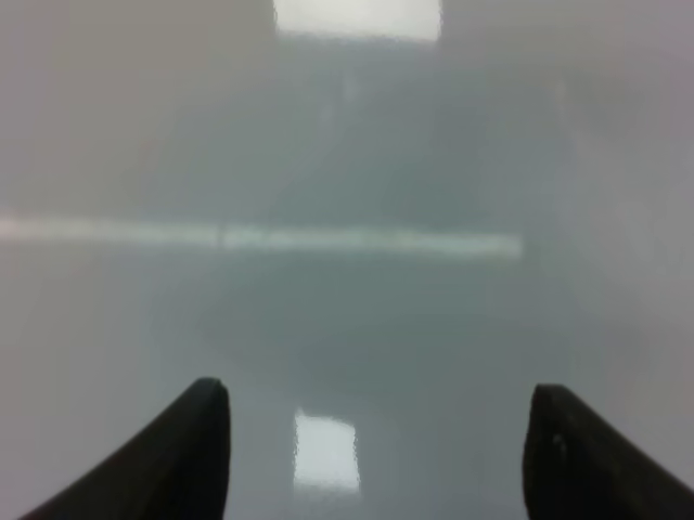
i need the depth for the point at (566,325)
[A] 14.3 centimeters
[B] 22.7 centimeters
B
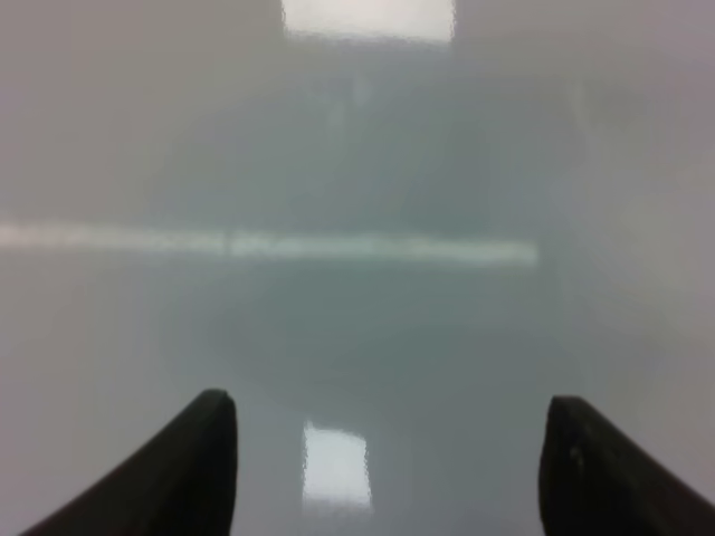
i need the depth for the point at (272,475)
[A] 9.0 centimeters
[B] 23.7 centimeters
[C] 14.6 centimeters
B
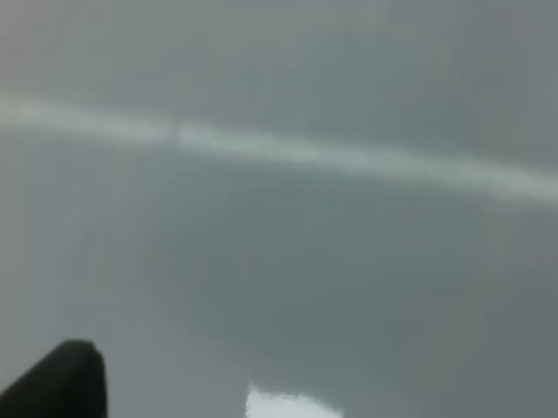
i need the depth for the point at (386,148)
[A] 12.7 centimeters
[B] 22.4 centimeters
B
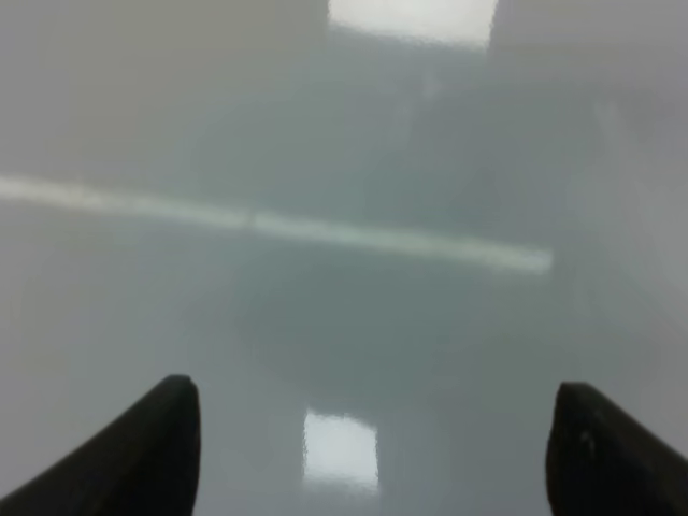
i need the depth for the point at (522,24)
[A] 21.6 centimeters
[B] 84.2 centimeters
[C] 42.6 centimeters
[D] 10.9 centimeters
A
